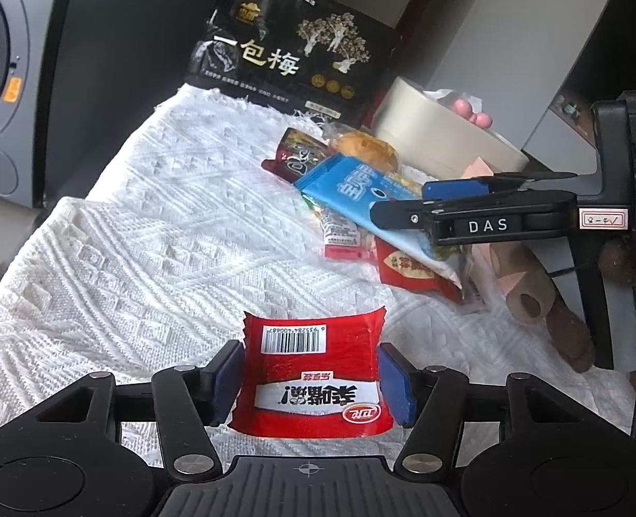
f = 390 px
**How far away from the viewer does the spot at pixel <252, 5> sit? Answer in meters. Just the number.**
0.385

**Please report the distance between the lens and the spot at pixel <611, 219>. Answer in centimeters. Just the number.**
16.2

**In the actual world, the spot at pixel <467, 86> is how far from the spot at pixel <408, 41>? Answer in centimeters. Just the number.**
30.2

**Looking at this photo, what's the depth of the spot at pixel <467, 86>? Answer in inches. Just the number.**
43.7

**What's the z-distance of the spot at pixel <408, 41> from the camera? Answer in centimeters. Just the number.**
122.8

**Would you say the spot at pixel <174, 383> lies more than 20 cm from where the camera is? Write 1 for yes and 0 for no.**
0

